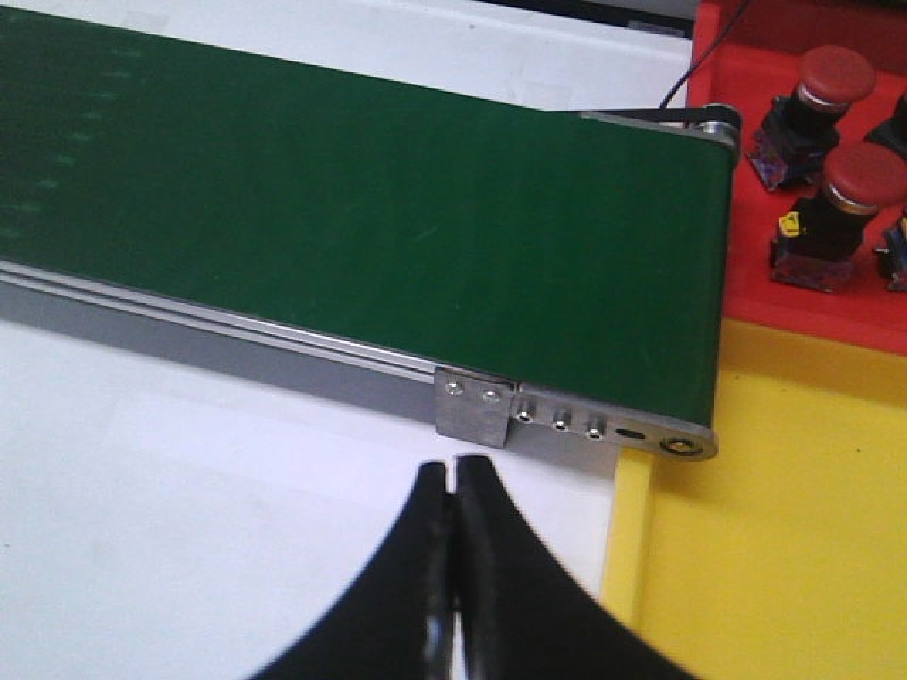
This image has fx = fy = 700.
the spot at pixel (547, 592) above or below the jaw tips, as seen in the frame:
below
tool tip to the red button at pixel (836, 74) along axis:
11.1 in
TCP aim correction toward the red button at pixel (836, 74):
right by 7.5 in, up by 2.5 in
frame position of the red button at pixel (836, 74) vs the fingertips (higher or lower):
higher
